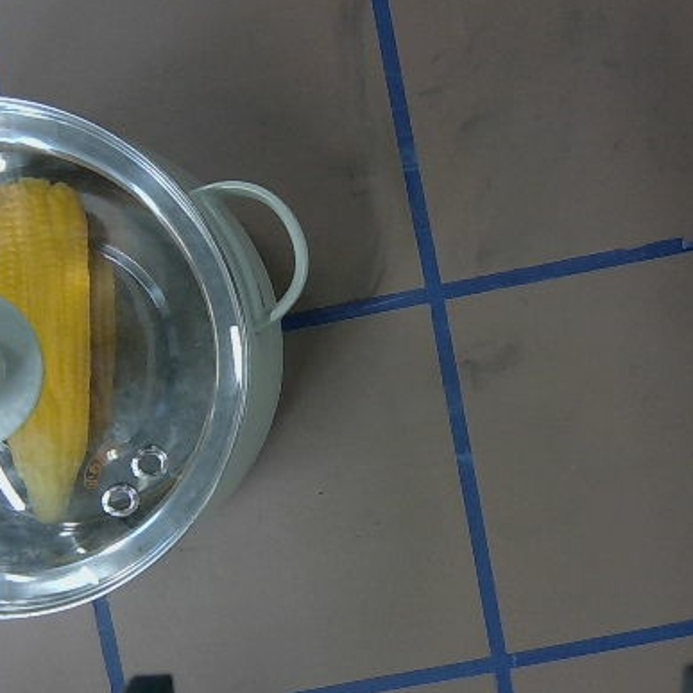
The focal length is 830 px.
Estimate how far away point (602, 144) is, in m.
0.498
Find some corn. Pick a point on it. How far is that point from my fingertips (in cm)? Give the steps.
Where the fingertips would meet: at (423, 685), depth ~ 16.0 cm
Corn: at (36, 237), depth ~ 41.4 cm
Ahead = object depth - fingertip depth = 41.4 - 16.0 = 25.4 cm
Right of the fingertips ~ -17.6 cm
Down from the fingertips ~ -12.9 cm
Distance = sqrt(ahead**2 + right**2 + down**2) = sqrt(25.4**2 + (-17.6)**2 + (-12.9)**2) = 33.5 cm
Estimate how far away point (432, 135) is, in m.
0.499
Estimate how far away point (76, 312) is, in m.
0.424
